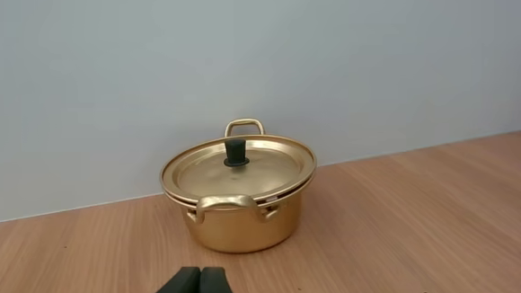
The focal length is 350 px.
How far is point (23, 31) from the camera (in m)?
0.378
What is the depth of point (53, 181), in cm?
46.8
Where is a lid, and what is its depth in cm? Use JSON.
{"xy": [262, 167], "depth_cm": 36.8}
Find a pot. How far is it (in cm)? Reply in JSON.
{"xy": [236, 185], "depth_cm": 34.2}
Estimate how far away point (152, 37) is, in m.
0.406
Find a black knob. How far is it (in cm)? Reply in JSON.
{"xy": [236, 158], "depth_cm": 37.2}
